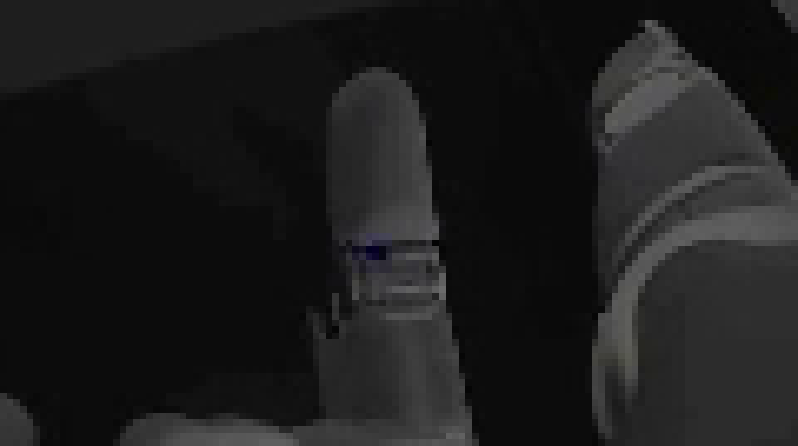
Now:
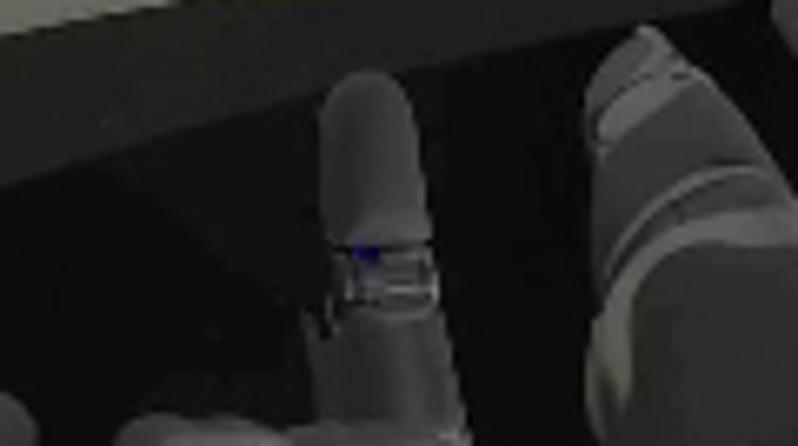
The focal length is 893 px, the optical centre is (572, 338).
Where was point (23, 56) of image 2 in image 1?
out of view
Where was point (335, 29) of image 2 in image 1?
out of view
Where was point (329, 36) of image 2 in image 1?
out of view
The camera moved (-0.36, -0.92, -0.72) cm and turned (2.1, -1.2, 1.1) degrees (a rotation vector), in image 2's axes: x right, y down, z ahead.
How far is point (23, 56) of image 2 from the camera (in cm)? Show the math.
Same point in image 1: out of view, so can't triangulate
Estimated depth ≈ 24.7 cm
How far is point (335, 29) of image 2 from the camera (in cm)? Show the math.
Same point in image 1: out of view, so can't triangulate
Estimated depth ≈ 37.6 cm
